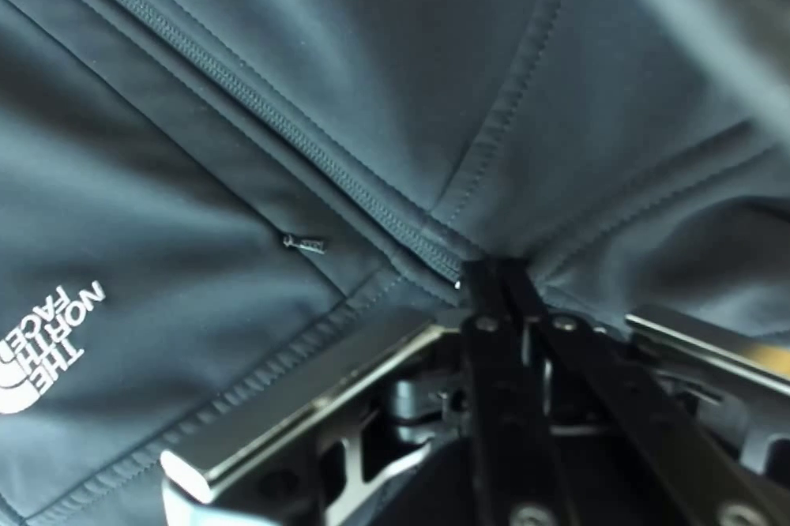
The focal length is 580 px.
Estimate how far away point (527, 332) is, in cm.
13.0
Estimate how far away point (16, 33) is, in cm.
19.5
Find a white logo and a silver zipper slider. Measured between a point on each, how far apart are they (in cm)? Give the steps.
White logo: pixel (19, 369), depth: about 21.1 cm
Silver zipper slider: pixel (306, 244), depth: about 19.1 cm
Gap in the image plane: about 11.7 cm
Depth gap = 21.1 - 19.1 = 2.0 cm
Distance = sqrt(gap in the image plane^2 + depth gap^2) = sqrt(11.7^2 + 2.0^2) = 11.9 cm
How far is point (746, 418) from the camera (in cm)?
11.3
